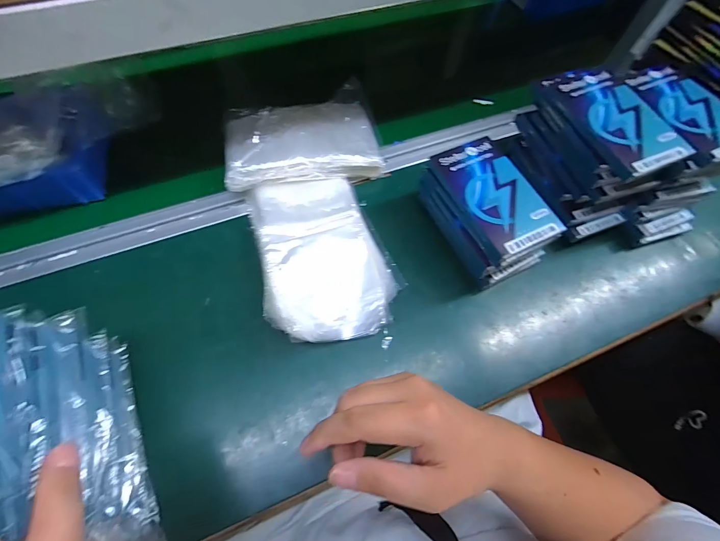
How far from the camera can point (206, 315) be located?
35.2 cm

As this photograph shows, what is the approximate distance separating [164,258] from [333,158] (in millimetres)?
218

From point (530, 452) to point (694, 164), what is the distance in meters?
0.329

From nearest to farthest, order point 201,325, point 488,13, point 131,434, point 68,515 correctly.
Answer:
1. point 68,515
2. point 131,434
3. point 201,325
4. point 488,13

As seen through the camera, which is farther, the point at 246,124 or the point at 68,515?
the point at 246,124

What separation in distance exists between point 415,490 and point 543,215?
0.274m

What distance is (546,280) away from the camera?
15.40 inches

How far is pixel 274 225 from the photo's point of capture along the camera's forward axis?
1.220 ft

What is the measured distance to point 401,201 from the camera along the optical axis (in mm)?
448

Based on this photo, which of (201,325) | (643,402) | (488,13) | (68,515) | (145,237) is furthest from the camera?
(488,13)

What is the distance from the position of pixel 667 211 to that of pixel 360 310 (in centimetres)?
38.1

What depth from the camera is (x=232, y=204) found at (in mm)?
419

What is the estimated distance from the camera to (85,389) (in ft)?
0.844

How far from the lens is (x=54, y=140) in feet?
1.088

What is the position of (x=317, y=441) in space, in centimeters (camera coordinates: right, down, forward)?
(-2.5, 10.2, 20.6)

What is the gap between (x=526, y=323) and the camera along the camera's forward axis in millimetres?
368

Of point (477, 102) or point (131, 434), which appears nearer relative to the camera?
point (131, 434)

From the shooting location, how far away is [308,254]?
363 millimetres

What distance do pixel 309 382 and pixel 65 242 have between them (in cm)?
32.2

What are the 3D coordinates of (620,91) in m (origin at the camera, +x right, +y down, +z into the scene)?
(0.282, -0.194, 0.371)

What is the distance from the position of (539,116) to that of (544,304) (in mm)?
223

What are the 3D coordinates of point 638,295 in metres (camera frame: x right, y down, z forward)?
(0.311, 0.028, 0.384)
